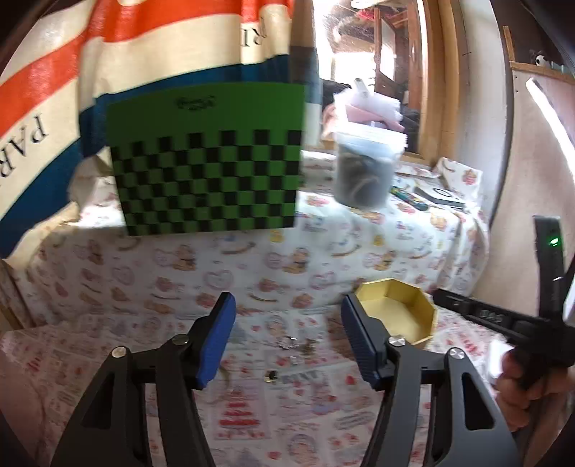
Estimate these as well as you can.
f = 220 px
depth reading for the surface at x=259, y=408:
17.5 cm.
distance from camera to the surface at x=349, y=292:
31.1 cm.
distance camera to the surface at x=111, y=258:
21.1 cm.
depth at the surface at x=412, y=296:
29.0 cm.
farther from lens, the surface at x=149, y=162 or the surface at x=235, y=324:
The surface at x=235, y=324.
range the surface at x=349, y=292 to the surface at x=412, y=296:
10.0 cm.
